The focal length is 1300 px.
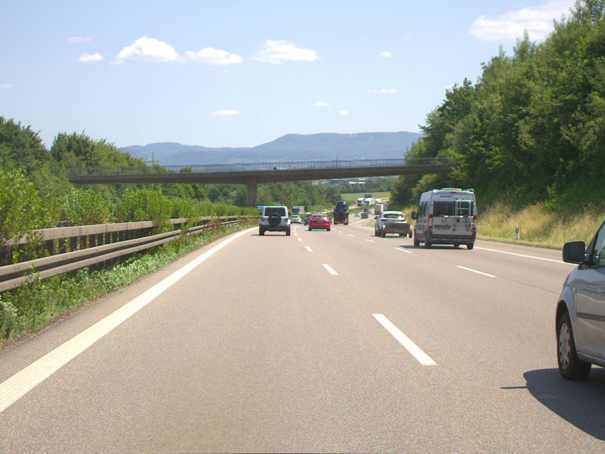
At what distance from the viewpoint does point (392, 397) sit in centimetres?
1048

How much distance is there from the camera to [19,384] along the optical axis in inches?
426

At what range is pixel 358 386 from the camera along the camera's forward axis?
36.3ft

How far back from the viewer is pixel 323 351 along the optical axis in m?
13.7

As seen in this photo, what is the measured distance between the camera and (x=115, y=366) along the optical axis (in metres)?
12.1

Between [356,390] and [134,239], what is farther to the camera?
[134,239]

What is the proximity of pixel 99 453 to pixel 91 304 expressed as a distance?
11.4 m

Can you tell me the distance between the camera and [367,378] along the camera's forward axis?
37.7ft

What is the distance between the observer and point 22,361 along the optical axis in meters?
12.3

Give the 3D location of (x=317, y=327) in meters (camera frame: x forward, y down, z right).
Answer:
(16.48, 1.27, 0.19)

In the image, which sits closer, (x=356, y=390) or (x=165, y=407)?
(x=165, y=407)

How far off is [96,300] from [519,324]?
6.50 metres

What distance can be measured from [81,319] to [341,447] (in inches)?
366

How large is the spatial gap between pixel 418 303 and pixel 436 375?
913cm

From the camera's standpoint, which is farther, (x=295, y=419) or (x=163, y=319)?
(x=163, y=319)

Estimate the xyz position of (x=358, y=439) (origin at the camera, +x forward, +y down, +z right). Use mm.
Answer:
(8526, 1383, 365)

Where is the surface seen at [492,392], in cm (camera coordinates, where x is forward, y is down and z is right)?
(1082, 136, 158)

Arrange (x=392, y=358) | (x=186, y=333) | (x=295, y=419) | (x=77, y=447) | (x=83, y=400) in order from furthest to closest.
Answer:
(x=186, y=333) > (x=392, y=358) > (x=83, y=400) > (x=295, y=419) > (x=77, y=447)

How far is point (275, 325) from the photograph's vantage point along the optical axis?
1669cm

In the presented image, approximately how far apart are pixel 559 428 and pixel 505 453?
1.12m

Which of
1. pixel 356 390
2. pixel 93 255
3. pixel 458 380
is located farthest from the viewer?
pixel 93 255

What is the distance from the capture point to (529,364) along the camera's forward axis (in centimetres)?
1288

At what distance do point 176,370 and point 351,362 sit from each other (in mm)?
1827
